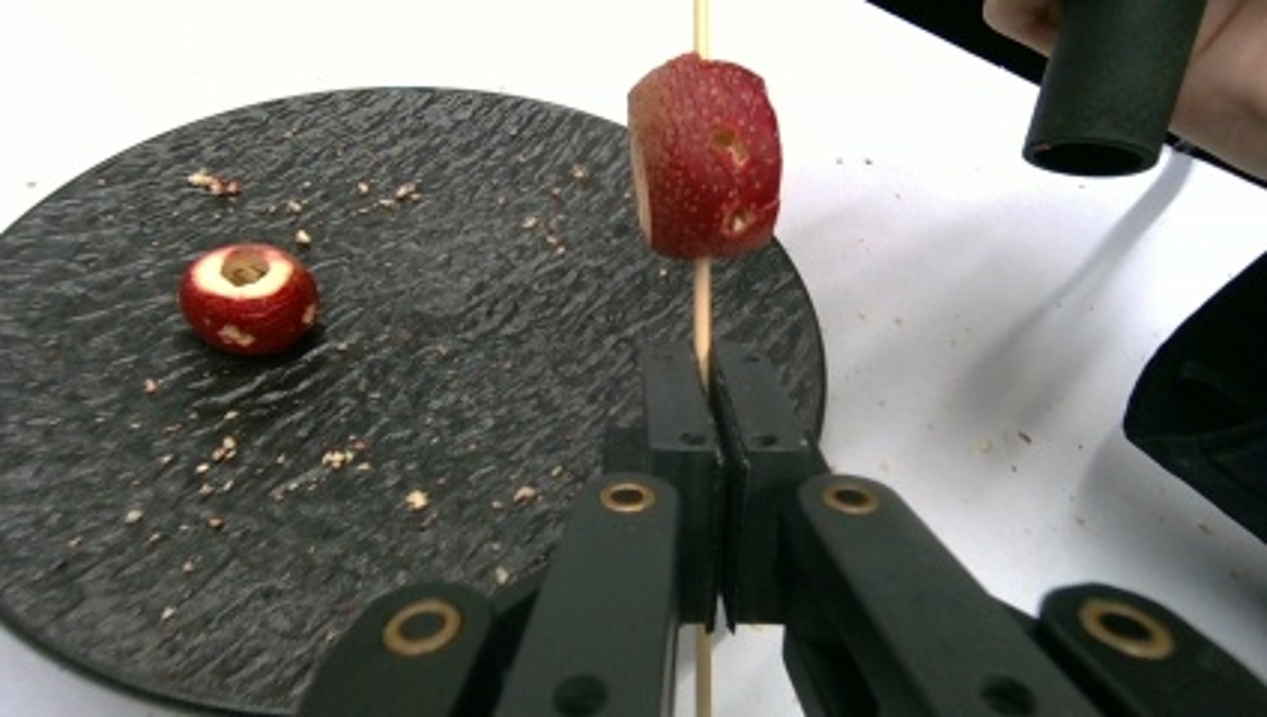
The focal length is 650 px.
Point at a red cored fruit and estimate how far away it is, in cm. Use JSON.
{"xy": [249, 288], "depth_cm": 15.3}
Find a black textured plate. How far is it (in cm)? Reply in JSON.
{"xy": [207, 470], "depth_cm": 13.7}
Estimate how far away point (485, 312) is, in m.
0.186
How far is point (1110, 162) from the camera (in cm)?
13.1
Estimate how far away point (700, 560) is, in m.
0.079
